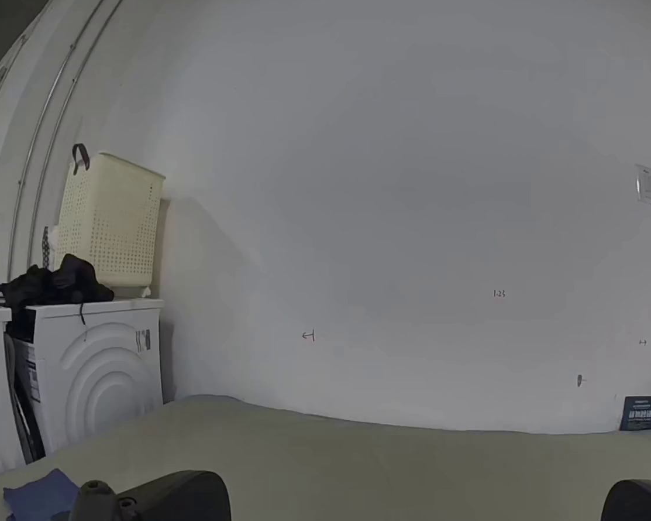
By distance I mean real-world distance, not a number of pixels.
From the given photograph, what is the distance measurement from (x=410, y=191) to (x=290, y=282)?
527mm

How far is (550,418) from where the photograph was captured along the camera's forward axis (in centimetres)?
86.6

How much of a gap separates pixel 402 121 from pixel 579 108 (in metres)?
0.719

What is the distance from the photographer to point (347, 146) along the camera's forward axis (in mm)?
1204

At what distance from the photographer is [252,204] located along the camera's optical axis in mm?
1287

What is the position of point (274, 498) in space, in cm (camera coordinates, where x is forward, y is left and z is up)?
(53.7, 13.0, -44.7)

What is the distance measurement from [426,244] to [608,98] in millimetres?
1035

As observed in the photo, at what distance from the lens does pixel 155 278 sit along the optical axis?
1.402m

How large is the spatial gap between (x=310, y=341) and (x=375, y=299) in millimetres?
275

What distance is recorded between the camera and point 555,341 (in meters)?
0.904

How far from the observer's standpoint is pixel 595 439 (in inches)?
27.72

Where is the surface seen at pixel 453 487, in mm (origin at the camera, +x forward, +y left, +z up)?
(561, -254, -490)

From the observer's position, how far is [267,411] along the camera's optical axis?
107.0 cm

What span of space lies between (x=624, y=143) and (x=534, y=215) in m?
0.560

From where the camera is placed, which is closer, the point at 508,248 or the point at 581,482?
the point at 581,482

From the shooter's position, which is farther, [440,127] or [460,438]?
[440,127]

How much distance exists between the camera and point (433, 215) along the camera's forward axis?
108.2 centimetres

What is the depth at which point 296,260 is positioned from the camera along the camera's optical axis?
1204mm

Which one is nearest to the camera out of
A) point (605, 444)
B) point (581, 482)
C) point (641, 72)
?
point (581, 482)

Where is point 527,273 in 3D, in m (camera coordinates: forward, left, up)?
(0.965, -0.668, -0.025)

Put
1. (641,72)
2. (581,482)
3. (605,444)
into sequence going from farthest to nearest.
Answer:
1. (641,72)
2. (605,444)
3. (581,482)

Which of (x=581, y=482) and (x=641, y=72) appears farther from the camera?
(x=641, y=72)

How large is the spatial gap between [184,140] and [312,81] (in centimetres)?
62.4
